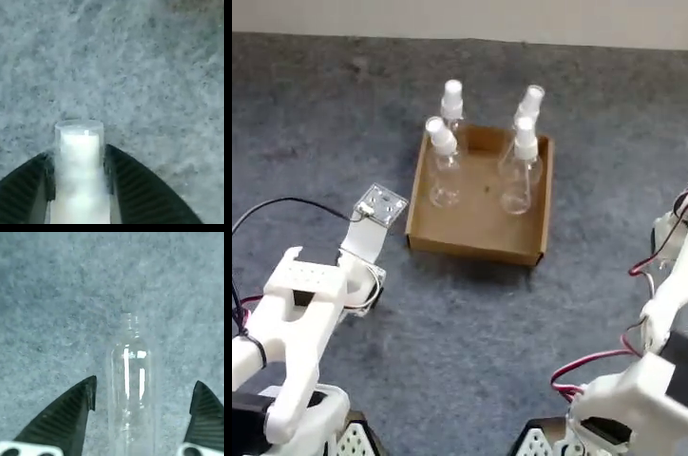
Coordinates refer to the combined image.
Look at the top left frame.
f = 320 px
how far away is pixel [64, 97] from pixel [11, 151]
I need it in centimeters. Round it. 3 centimetres
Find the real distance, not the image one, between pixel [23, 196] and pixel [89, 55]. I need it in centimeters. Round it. 5 centimetres
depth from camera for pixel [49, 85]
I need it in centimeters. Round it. 12 centimetres
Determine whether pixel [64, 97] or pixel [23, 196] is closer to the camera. pixel [23, 196]
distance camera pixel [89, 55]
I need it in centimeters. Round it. 12 centimetres
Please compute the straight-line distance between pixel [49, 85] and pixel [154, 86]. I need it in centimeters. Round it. 4 centimetres
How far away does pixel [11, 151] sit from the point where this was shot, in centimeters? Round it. 13 centimetres
